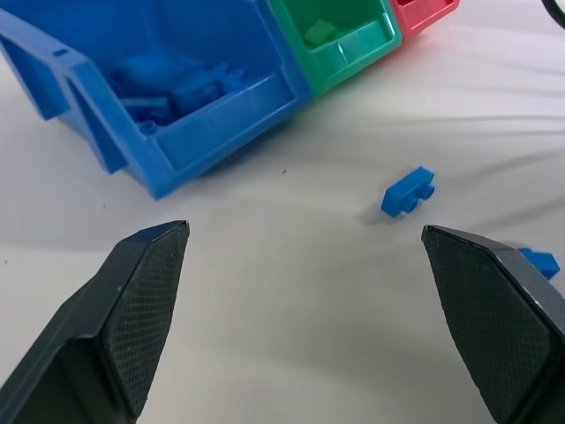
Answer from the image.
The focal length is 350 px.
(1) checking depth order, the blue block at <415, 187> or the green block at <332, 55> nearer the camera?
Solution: the blue block
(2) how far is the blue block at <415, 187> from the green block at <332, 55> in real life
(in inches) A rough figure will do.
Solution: 5 inches
